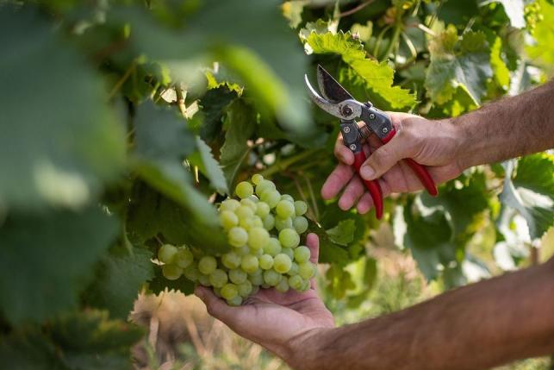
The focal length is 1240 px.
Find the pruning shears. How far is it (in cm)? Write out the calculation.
Location: (357, 134)
Endpoints: (318, 66), (432, 194)
Size in pixels = √((432 − 318)² + (194 − 66)²) = 171 px
Physical size ≈ 20.3 cm
Depth = focal length × physical size / size in pixels = 1240 × 20.3 / 171 = 147.2 cm
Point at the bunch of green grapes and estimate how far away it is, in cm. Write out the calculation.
Location: (251, 247)
Endpoints: (166, 278), (306, 219)
Size in pixels = √((306 − 166)² + (278 − 219)²) = 152 px
Physical size ≈ 15.7 cm
Depth = focal length × physical size / size in pixels = 1240 × 15.7 / 152 = 128.1 cm
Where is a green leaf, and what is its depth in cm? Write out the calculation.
Location: (362, 66)
Endpoints: (313, 31), (413, 104)
Size in pixels = √((413 − 313)² + (104 − 31)²) = 124 px
Physical size ≈ 14.8 cm
Depth = focal length × physical size / size in pixels = 1240 × 14.8 / 124 = 148.0 cm
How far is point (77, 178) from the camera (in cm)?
90.7
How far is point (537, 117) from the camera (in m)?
1.559
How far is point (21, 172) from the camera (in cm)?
88.7
